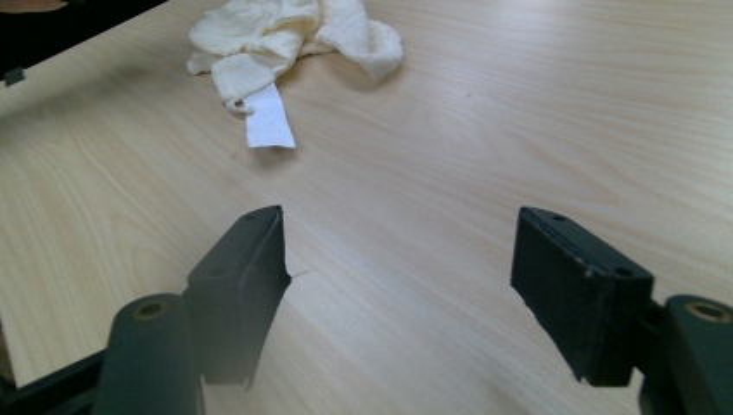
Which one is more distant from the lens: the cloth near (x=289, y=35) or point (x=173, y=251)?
The cloth near (x=289, y=35).

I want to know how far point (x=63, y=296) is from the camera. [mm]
Approx. 199 millimeters.

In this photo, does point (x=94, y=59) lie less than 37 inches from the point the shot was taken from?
Yes.

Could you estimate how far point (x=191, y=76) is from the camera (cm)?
Approx. 35.0 centimeters.

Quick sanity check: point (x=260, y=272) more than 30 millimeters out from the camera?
Yes.

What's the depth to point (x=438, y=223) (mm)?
Approx. 183 millimeters.

